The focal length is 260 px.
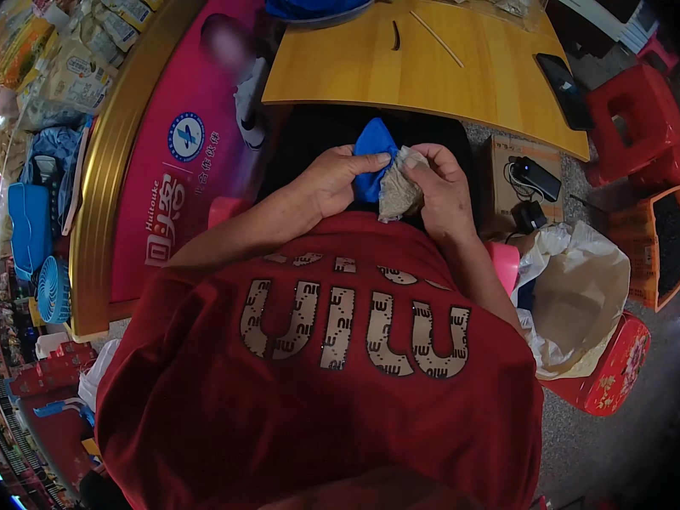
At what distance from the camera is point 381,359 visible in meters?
0.159

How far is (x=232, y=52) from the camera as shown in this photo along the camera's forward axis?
37.4 centimetres

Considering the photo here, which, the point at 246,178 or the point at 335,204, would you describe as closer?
the point at 335,204

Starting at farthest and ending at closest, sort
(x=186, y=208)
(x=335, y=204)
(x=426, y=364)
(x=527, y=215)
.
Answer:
(x=527, y=215) → (x=186, y=208) → (x=335, y=204) → (x=426, y=364)

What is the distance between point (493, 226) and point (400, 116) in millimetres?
410

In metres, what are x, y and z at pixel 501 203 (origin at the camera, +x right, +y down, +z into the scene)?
(0.452, -0.137, 0.620)

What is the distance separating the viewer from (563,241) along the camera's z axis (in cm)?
38.4

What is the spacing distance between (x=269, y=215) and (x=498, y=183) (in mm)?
653

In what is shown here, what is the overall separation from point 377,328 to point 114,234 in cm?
36.7

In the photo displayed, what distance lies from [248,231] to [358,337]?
6.64 inches

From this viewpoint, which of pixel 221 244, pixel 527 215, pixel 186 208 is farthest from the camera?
pixel 527 215

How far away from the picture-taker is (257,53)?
447 mm

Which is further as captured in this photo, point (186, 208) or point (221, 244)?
point (186, 208)

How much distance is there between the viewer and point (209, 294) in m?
0.169

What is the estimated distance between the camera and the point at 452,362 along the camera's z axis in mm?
154

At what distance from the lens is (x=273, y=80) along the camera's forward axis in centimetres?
37.3

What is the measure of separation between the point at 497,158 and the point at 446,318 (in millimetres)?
669

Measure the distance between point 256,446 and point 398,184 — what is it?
27.1 cm

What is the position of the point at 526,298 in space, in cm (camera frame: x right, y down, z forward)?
(62.5, 15.1, 70.2)

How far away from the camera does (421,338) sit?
162 millimetres

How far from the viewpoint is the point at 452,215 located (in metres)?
0.245

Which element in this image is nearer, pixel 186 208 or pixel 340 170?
pixel 340 170

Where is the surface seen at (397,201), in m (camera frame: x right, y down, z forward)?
(0.064, -0.058, 0.282)
